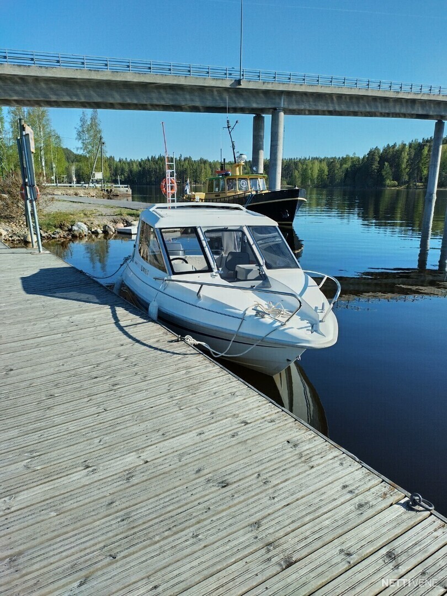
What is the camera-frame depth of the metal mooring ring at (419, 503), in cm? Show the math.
Edges: (410, 495), (433, 510)
True size across the view ≈ 20.2 cm
Size in the image = √((433 − 410)² + (510 − 495)²) = 27 px
Focal length ≈ 380 px
Distance = focal length × true size / size in the image = 380 × 20.2 / 27 = 284.3 cm
